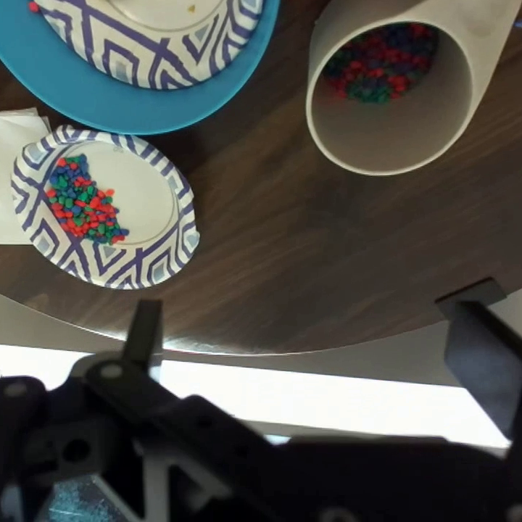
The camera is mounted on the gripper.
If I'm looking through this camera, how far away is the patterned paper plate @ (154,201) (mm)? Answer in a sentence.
From where the picture was taken, the patterned paper plate @ (154,201) is about 440 millimeters away.

